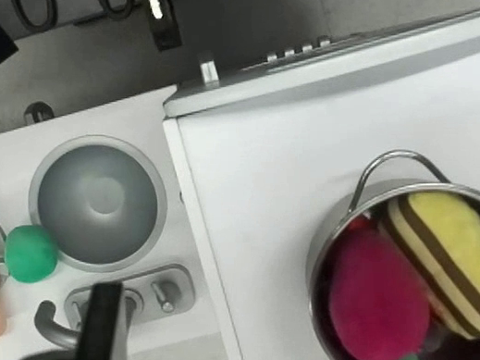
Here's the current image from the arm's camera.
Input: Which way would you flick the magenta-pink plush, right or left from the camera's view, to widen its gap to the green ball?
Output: right
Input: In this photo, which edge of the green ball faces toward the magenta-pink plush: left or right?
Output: right
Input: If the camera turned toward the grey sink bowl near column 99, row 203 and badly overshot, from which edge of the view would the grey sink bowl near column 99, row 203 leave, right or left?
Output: right
